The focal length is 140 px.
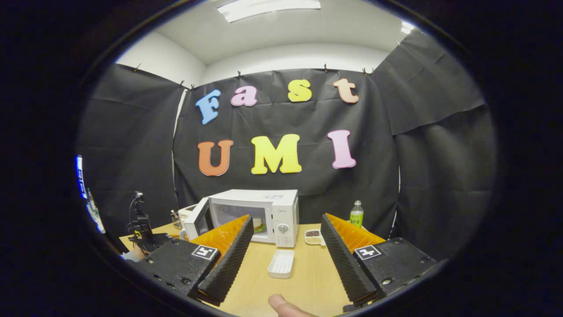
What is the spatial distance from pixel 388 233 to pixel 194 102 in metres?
2.17

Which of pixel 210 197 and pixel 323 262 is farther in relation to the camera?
pixel 210 197

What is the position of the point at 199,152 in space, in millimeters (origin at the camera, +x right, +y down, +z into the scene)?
(-682, -87, 1011)

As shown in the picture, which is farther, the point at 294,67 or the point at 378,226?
the point at 294,67

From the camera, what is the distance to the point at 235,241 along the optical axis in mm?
90

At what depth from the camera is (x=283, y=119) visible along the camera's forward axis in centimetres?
100.7

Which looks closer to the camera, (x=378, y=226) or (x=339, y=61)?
(x=378, y=226)

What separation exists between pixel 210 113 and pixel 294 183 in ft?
3.17

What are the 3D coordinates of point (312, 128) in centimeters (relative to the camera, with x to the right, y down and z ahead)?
(21.0, -26.9, 96.9)

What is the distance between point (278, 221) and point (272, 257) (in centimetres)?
18.0

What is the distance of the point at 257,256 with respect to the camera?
17.12 inches

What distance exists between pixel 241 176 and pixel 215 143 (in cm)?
37.5

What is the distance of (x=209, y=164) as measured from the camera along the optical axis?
1.01 m

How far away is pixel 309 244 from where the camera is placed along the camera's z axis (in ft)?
1.75

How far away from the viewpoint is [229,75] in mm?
1188

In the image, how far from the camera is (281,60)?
1109 mm

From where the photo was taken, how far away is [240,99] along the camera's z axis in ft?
3.43
